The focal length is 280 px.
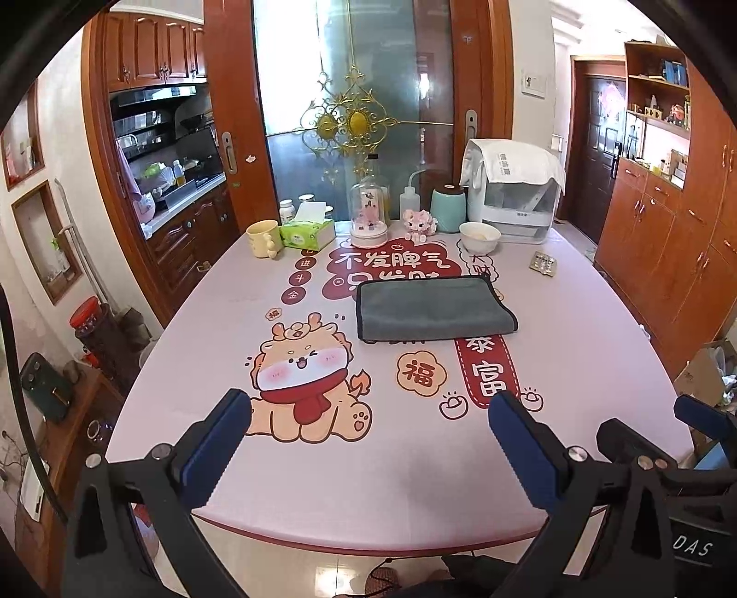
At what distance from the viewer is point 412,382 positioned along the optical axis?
0.43 meters

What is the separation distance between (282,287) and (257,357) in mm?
212

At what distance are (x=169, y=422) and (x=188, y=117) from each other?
2559 mm

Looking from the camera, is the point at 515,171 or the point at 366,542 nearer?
the point at 366,542

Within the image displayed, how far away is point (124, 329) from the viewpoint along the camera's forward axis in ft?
3.86

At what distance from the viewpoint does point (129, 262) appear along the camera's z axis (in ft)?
3.35

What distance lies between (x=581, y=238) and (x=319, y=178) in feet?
9.86

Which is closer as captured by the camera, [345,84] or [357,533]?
[357,533]

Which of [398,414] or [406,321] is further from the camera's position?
[406,321]

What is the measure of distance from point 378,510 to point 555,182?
0.85 m

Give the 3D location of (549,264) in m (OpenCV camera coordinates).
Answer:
(0.507, -0.132, 0.661)

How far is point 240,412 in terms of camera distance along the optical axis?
9.5 centimetres

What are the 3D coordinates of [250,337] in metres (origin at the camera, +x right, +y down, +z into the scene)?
(-0.229, 0.052, 0.528)

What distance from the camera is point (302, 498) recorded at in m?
0.30

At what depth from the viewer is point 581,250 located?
7.214ft

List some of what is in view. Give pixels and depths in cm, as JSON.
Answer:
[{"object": "grey towel", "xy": [431, 307], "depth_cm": 54.1}, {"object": "white bowl", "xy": [480, 237], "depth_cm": 70.7}, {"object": "small card", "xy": [543, 264], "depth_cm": 66.4}, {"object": "pink table", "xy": [576, 330], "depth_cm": 48.0}, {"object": "yellow mug", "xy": [261, 237], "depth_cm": 70.8}, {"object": "green tissue box", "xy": [307, 232], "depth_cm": 73.9}]

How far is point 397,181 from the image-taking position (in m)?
0.85

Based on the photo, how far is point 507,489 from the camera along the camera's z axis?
11.20 inches
